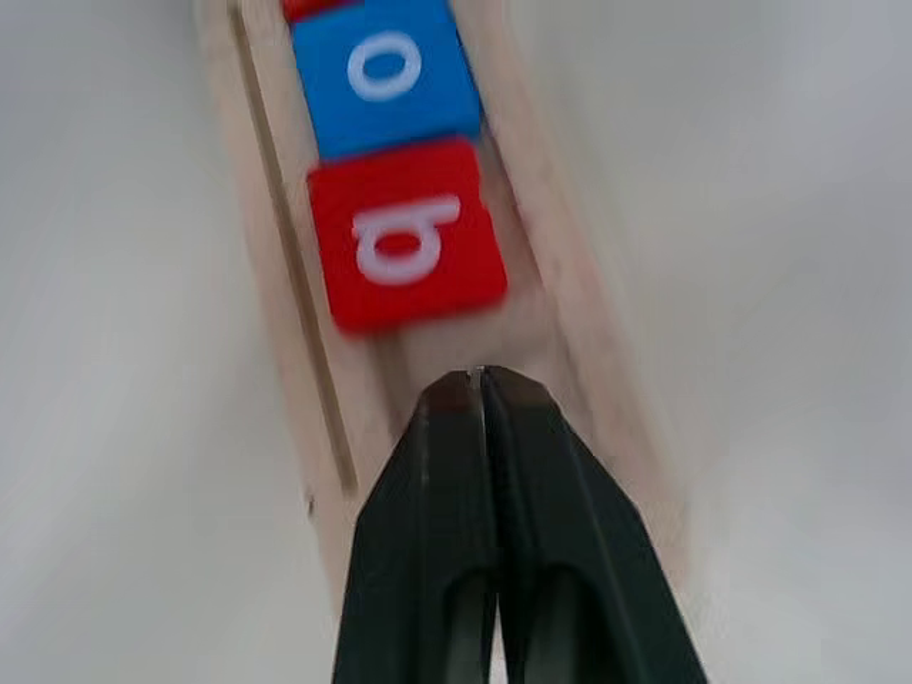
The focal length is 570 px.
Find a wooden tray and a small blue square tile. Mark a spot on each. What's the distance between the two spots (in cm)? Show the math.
Wooden tray: at (352, 388), depth ≈ 10.7 cm
Small blue square tile: at (381, 67), depth ≈ 11.1 cm
Difference in the image plane ≈ 6.3 cm
Depth difference = 11.1 − 10.7 = 0.4 cm
Total distance = √(difference in the image plane² + depth difference²) = √(6.3² + 0.4²) = 6.3 cm
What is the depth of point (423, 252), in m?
0.10
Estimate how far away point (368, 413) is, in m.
0.11
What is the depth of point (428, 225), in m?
0.10
